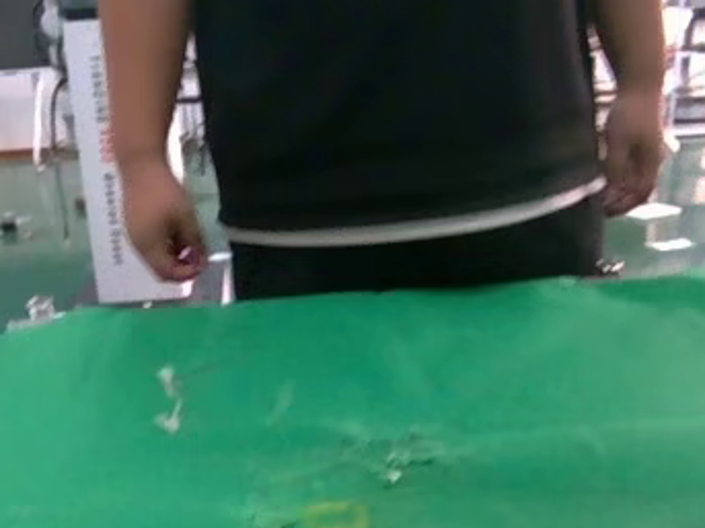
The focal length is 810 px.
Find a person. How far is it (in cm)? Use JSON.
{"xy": [387, 54], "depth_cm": 75.5}
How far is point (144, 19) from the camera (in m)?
0.769
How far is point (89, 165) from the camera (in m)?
2.423
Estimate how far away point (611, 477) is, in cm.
49.2
